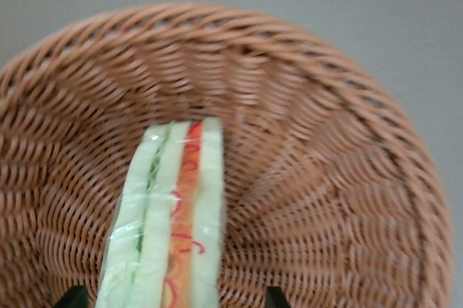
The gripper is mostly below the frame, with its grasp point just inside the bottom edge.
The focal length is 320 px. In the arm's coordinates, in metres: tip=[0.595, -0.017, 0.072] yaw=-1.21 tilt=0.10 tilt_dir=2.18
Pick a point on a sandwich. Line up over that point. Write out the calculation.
Sandwich: at (168, 262)
Spot straight below the gripper: (178, 293)
Offset right in the picture ≈ 0.001 m
Offset up in the picture ≈ 0.028 m
Picture right, in the arm's axes = (cos(yaw), sin(yaw)) = (cos(-1.21), sin(-1.21)) = (0.353, -0.936)
Picture up, in the arm's axes = (-sin(yaw), cos(yaw)) = (0.936, 0.353)
Move = offset right × picture right + offset up × picture up = 0.001 × (0.353, -0.936) + 0.028 × (0.936, 0.353) = (0.027, 0.009) m
Target = tip + move = (0.595, -0.017) + (0.027, 0.009) = (0.622, -0.008) m
Distance to move = √(0.027² + 0.009²) = 0.028 m
Lined up to begin with (within 0.02 m)? 0.028 ≥ 0.02, so no
